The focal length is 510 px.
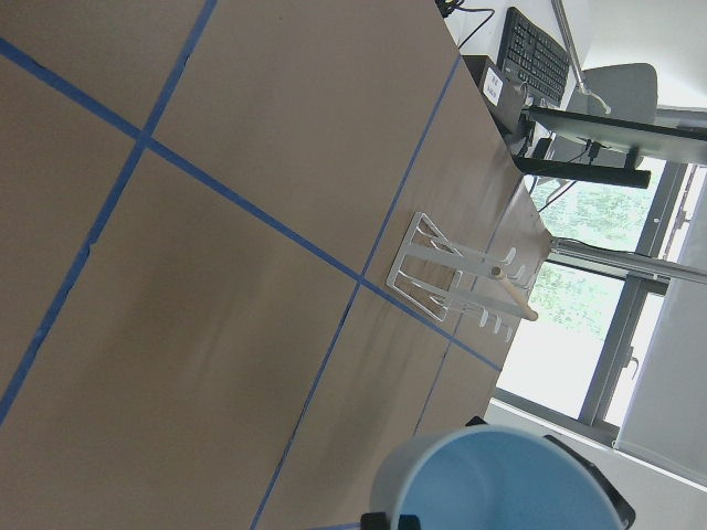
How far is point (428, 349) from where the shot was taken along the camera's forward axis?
100.9 cm

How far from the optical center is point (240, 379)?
24.33 inches

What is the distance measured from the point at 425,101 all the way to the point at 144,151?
1.524 ft

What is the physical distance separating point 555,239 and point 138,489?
123.9 cm

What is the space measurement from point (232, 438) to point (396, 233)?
1.261ft

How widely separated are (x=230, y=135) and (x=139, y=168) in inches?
4.05

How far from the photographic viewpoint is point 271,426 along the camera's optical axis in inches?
27.02

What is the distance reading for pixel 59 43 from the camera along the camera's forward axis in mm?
378

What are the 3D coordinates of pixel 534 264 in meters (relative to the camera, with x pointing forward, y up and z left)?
(1.395, 0.010, -0.489)

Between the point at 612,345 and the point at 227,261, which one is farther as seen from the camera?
the point at 612,345

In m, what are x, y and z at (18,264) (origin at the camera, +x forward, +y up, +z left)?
(0.395, 0.003, 0.259)

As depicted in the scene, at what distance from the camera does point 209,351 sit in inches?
22.36

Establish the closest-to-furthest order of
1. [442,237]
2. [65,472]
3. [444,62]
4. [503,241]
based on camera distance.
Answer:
[65,472]
[444,62]
[442,237]
[503,241]

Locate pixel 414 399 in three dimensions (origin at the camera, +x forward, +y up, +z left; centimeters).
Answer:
(101.6, -26.0, -12.0)

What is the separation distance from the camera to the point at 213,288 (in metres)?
0.551

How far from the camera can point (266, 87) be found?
1.767 feet

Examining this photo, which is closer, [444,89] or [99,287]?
[99,287]

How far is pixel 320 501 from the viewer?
32.80 inches

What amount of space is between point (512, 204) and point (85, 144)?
94.3cm

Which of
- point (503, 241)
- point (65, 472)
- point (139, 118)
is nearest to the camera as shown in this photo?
point (139, 118)

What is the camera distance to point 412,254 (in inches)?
32.17

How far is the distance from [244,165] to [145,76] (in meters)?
0.134

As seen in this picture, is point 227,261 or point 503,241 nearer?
point 227,261
